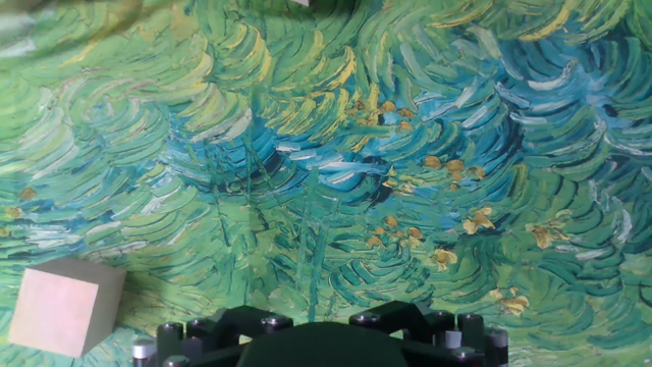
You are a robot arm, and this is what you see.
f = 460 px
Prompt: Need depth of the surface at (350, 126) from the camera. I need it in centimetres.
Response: 41.9 cm.

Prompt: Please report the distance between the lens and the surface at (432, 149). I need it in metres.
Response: 0.419 m.

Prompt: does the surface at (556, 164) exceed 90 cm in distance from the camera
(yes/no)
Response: No.

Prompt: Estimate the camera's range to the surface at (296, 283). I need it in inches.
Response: 16.4 in.

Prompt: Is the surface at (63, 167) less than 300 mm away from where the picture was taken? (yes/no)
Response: No.

